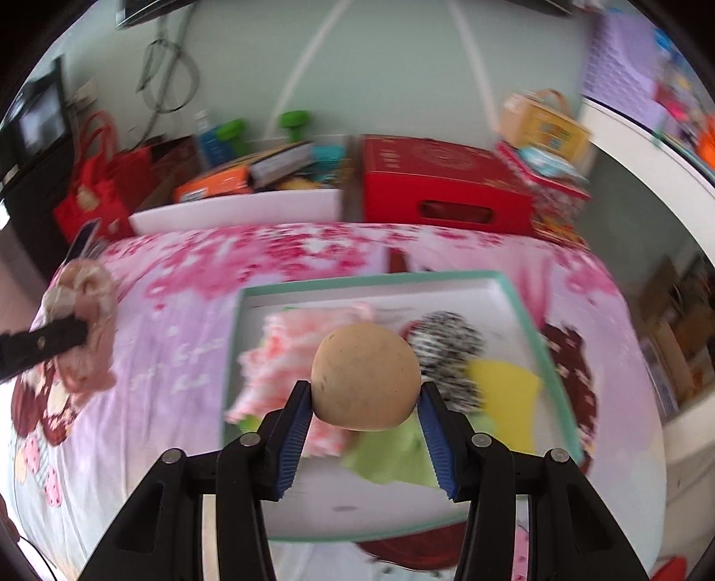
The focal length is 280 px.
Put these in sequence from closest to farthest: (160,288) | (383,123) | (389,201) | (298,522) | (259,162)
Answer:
1. (298,522)
2. (160,288)
3. (259,162)
4. (389,201)
5. (383,123)

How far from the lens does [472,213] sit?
0.449m

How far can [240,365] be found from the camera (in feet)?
0.776

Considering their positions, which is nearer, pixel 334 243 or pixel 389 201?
pixel 334 243

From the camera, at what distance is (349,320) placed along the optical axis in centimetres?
21.2

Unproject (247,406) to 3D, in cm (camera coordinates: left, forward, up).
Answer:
(7.9, 17.0, -6.3)

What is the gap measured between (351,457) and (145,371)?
0.241 meters

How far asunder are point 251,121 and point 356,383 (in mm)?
705

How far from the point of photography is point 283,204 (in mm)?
385

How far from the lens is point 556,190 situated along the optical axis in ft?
1.476

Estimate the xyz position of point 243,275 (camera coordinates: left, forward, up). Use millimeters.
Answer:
(149, 319, 50)

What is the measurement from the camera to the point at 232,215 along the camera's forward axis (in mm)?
390

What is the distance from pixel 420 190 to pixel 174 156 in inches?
22.77

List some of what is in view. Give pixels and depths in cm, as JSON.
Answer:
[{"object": "tan ball", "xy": [365, 377], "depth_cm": 11.1}, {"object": "bed", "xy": [178, 358], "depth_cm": 24.7}, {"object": "teal-rimmed tray", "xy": [527, 323], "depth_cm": 25.8}, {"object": "pink towel", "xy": [286, 358], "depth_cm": 18.3}]

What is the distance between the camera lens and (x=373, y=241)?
0.362 meters

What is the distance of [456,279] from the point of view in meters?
0.301

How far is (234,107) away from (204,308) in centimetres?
55.2

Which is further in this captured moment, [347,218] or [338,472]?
[347,218]
